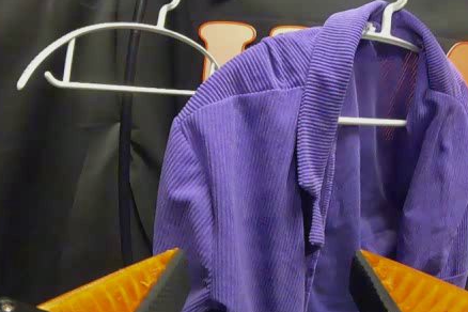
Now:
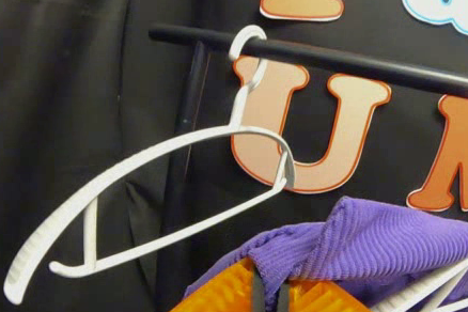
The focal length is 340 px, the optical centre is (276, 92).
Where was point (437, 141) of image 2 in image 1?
hidden
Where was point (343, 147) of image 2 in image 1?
hidden
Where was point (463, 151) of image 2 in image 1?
hidden
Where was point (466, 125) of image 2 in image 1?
hidden
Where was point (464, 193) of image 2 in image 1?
hidden
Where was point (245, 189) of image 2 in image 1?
hidden
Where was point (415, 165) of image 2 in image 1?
hidden
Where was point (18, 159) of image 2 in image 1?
[38, 107]
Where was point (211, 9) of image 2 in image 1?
out of view
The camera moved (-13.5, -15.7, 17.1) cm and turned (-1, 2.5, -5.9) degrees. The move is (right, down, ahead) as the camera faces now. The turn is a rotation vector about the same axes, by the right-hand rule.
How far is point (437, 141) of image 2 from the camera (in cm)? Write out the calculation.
Same point in image 1: hidden, so can't triangulate
Depth ≈ 65.3 cm
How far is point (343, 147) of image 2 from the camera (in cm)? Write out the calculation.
Same point in image 1: hidden, so can't triangulate
Depth ≈ 66.7 cm
